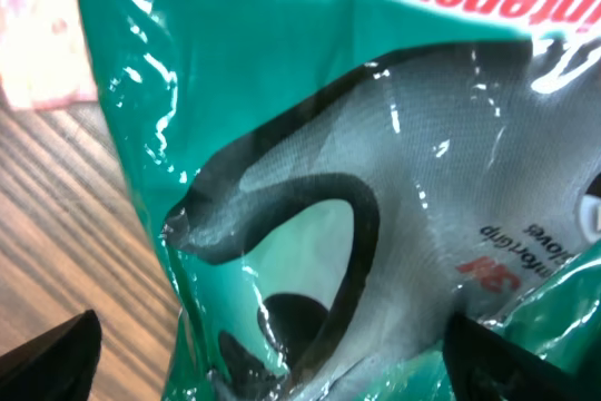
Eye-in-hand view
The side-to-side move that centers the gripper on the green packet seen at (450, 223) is 37 millimetres right.
